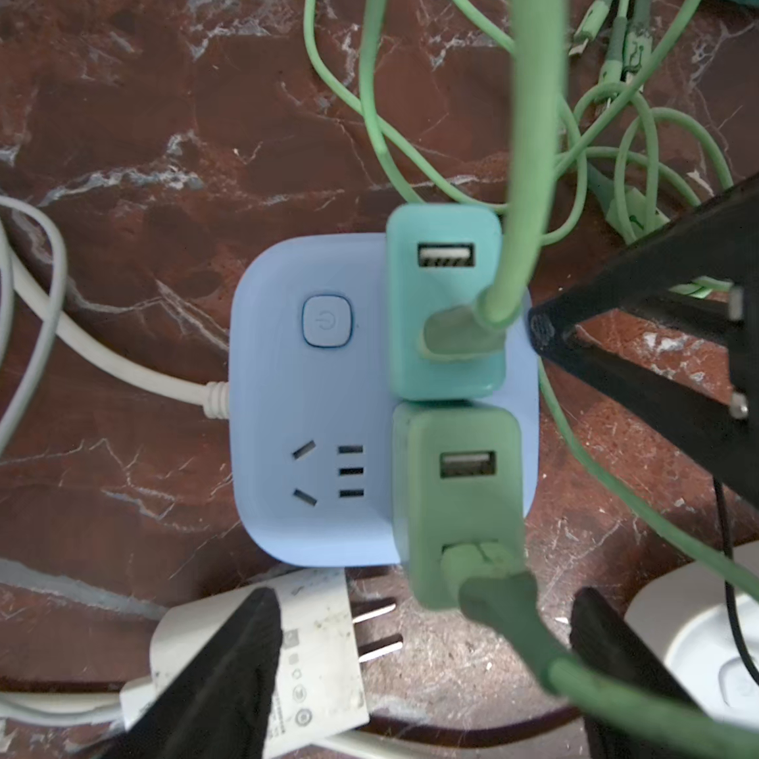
Q1. Reading across the image the way English is read, which one comes later, the pale blue square socket block @ 277,408 or the green plug block @ 427,510?
A: the pale blue square socket block
B: the green plug block
A1. B

Q2. If the teal plug block @ 414,304 were nudged slightly to the right in the image, would the gap between it and the pale blue square socket block @ 277,408 in the photo shrink?
A: no
B: yes
A2. A

